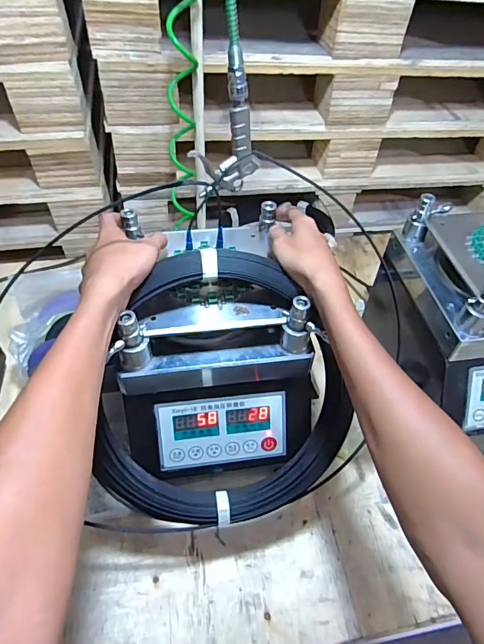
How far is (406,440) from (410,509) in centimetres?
4.9

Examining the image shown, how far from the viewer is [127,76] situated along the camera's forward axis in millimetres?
792

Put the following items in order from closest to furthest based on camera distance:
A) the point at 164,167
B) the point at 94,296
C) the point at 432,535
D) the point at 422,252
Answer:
the point at 432,535
the point at 94,296
the point at 422,252
the point at 164,167

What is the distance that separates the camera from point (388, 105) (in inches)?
35.21

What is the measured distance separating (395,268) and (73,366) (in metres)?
0.489

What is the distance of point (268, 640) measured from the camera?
1.589ft

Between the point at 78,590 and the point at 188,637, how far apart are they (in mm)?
145

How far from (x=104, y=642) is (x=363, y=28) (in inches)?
40.28

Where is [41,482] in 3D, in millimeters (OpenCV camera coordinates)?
(-118, 96, 251)

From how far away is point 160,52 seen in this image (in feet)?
2.540

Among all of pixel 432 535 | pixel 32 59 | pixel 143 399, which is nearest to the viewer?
pixel 432 535

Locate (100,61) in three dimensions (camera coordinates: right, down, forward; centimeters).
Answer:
(-24.3, -45.1, 76.6)

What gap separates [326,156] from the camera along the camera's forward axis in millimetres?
966

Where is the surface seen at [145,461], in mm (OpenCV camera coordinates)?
(-113, 166, 498)

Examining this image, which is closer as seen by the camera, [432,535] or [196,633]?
[432,535]

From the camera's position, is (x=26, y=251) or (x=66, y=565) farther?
(x=26, y=251)

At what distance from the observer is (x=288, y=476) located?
19.43 inches

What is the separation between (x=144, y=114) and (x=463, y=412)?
0.762m

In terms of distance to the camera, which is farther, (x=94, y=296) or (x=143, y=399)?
(x=143, y=399)

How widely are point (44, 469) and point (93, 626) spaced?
36.1 centimetres

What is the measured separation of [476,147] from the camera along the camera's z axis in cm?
111.6

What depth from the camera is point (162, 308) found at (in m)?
0.479

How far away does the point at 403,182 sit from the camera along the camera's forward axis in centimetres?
103.9
